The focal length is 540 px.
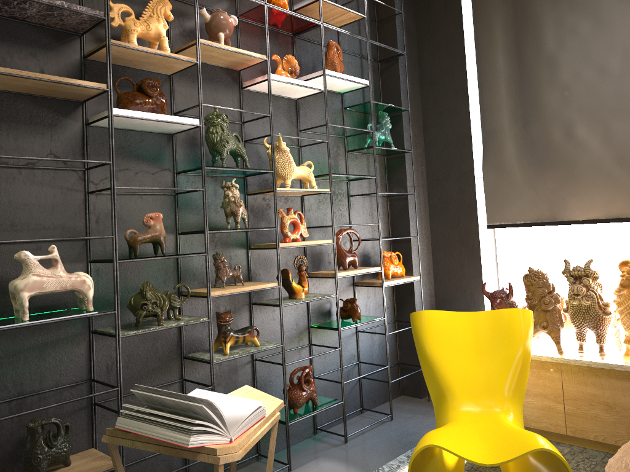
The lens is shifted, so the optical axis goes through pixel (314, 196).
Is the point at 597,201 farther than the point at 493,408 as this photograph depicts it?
Yes

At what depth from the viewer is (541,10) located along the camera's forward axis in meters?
3.92

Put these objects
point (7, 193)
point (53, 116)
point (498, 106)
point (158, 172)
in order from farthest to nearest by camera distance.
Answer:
point (498, 106) > point (158, 172) > point (53, 116) > point (7, 193)

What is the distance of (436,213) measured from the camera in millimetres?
4520

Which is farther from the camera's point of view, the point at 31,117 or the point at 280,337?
the point at 280,337

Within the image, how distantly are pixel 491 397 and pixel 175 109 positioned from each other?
228 cm

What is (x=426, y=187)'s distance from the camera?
180 inches

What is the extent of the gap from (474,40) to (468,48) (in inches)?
5.6

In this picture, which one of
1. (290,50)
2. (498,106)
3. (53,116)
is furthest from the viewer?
(498,106)

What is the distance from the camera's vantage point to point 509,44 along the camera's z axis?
4.13 meters

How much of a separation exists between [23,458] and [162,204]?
1309 millimetres

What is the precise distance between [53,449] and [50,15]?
189cm

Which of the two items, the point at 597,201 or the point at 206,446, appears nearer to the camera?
the point at 206,446

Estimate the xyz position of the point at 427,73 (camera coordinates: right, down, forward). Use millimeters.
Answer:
(951, -1039, 4585)

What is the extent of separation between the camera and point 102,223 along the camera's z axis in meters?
2.70

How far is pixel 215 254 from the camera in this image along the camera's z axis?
3029mm

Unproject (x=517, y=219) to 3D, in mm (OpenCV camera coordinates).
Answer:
(1507, 172, 4058)

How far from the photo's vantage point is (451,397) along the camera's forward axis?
281 centimetres

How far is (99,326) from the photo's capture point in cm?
264

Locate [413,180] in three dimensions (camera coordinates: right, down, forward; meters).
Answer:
(0.78, -0.12, 4.29)

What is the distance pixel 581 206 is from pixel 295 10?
7.87 ft

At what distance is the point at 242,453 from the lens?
2.14m

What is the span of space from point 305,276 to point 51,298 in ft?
4.91
